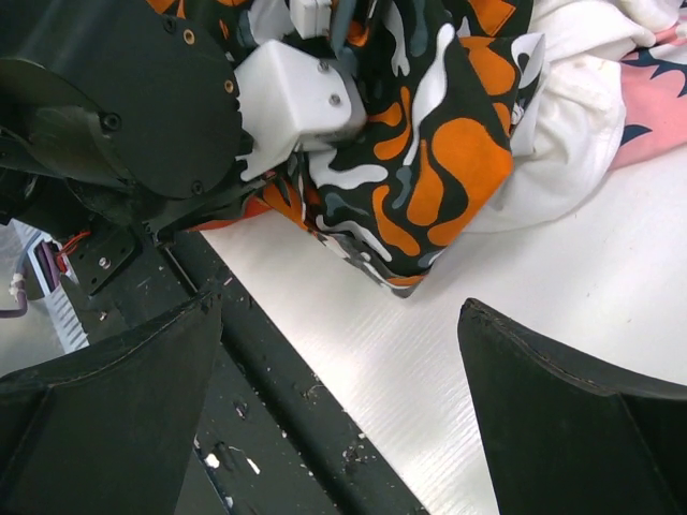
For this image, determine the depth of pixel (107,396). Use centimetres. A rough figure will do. It's 8 centimetres away.
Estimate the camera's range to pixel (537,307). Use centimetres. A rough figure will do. Pixel (537,307) sits about 25 centimetres away.
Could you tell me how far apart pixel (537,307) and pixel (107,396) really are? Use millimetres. Approximately 236 millimetres.
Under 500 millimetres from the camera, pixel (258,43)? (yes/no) Yes
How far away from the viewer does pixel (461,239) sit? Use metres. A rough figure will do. I'd estimate 0.29 metres.
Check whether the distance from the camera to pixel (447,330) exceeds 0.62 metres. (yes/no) No
